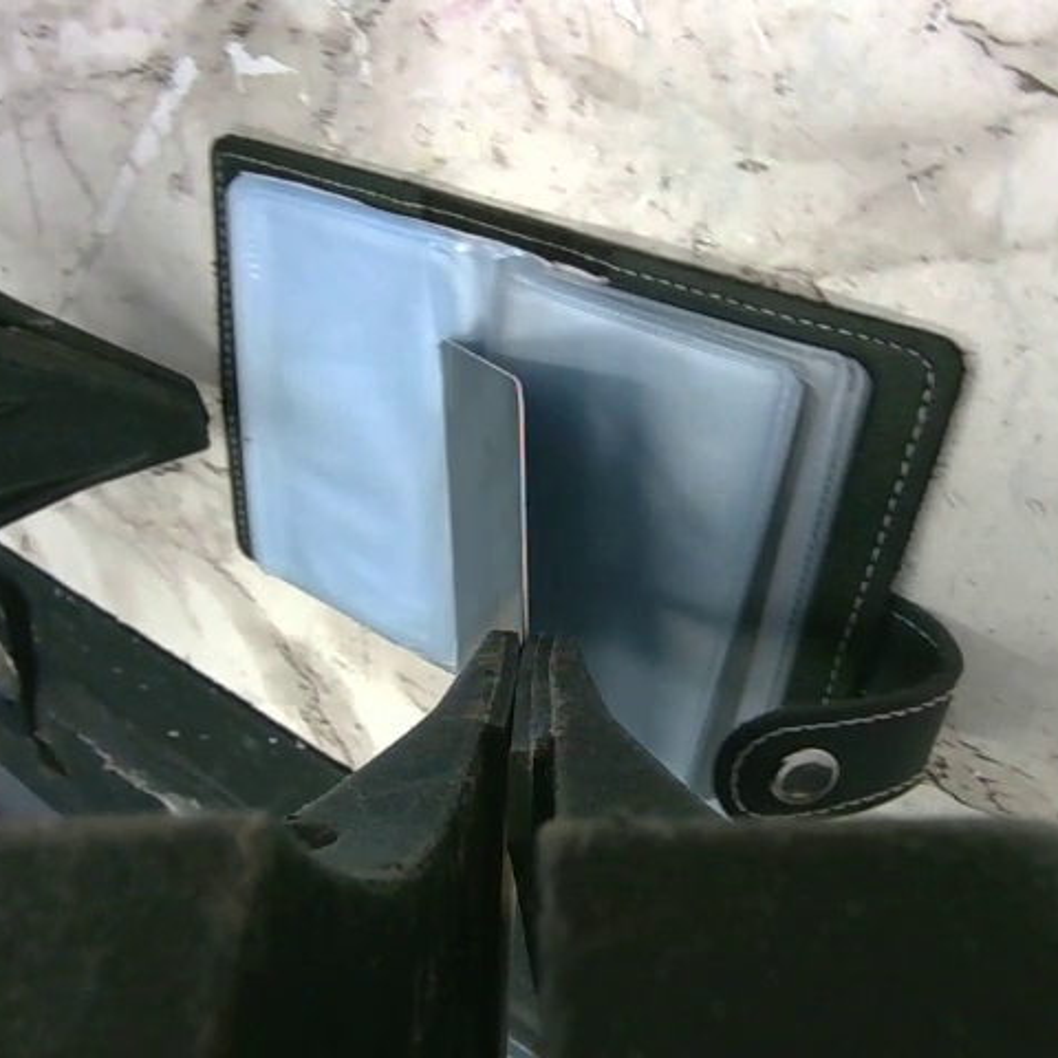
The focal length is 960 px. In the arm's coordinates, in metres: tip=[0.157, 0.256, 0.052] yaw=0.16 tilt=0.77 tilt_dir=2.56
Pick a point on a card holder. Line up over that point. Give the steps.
Card holder: pixel (770, 607)
Spot straight below the gripper: (624, 590)
Error right in the image ≈ 0.026 m
Error up in the image ≈ 0.002 m
Image right, in the arm's axes = (cos(yaw), sin(yaw)) = (cos(0.16), sin(0.16)) = (0.987, 0.159)
Image up, in the arm's axes = (-sin(yaw), cos(yaw)) = (-0.159, 0.987)
Move = error right * image right + error up * image up = 0.026 * (0.987, 0.159) + 0.002 * (-0.159, 0.987) = (0.025, 0.006) m
Goal = tip + move = (0.157, 0.256) + (0.025, 0.006) = (0.182, 0.262) m
Distance to move = sqrt(0.025^2 + 0.006^2) = 0.026 m
Lined up already (within 0.02 m)? 0.026 >= 0.02, so no
